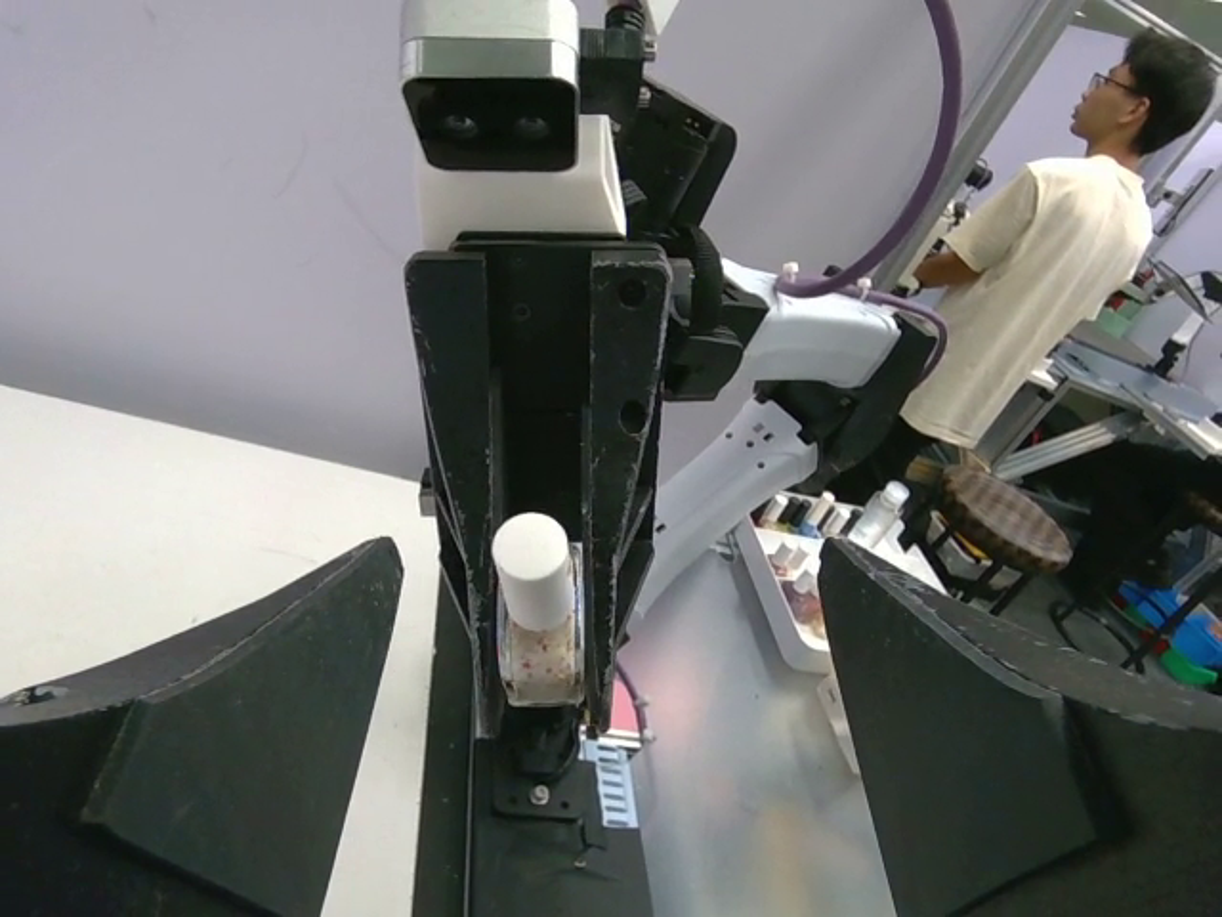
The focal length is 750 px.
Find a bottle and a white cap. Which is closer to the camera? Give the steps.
Bottle: pixel (881, 514), depth ≈ 93.0 cm
White cap: pixel (531, 558), depth ≈ 15.5 cm
Depths: 15.5 < 93.0
Answer: white cap
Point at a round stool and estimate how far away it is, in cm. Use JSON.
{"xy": [986, 511], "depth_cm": 154.8}
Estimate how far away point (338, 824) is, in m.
0.119
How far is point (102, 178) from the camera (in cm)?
60.8
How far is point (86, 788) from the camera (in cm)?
6.3
